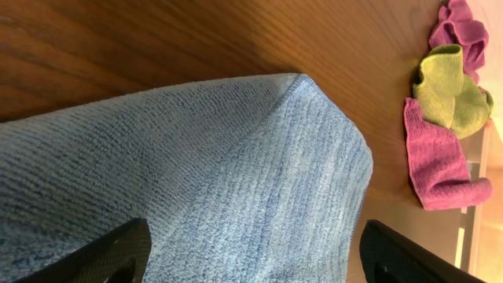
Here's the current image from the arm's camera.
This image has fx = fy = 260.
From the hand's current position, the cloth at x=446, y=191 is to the right.
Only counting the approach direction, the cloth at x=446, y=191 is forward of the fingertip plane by two hundred thirty-three millimetres.
